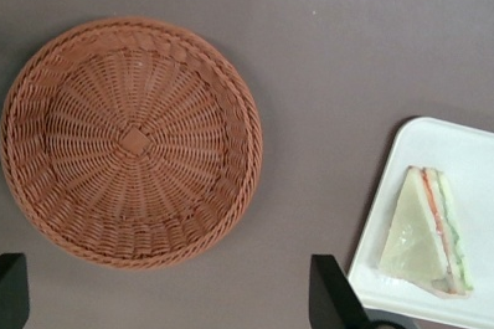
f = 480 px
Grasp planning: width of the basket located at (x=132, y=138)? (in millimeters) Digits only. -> 291
